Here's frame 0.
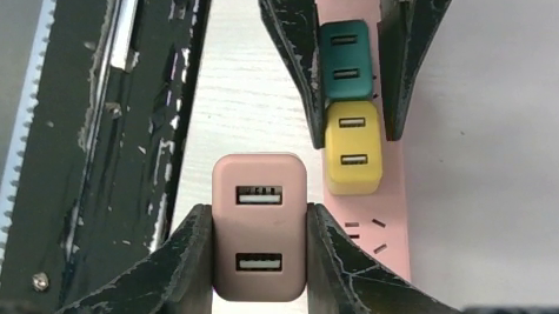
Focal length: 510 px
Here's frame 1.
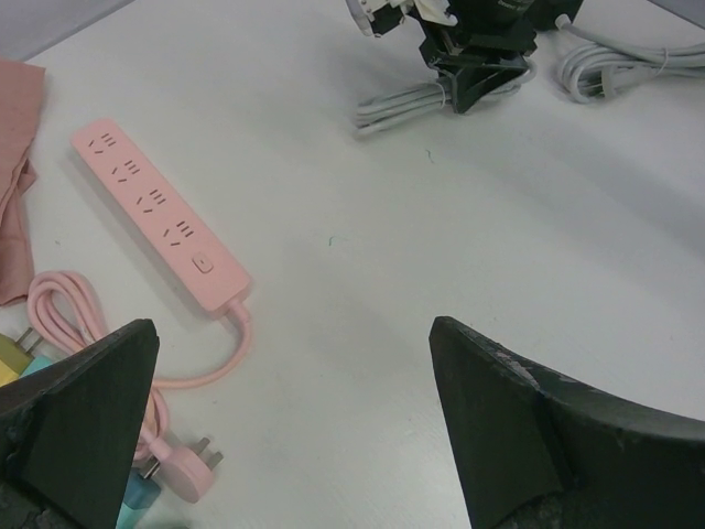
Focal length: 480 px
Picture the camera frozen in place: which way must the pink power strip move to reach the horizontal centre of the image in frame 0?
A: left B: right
A
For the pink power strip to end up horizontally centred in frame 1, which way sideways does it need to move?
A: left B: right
B
